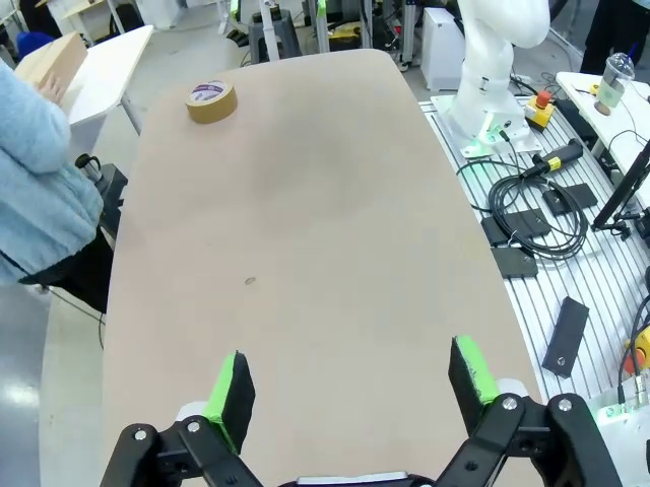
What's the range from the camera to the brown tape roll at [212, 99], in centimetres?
68.2 cm

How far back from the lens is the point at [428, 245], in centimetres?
52.8 cm

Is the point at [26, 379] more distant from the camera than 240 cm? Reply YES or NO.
NO

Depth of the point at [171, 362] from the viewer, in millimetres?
461 mm

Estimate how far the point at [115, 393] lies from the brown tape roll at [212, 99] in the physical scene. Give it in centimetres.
56.8 cm

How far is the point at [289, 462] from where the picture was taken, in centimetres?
38.8 cm

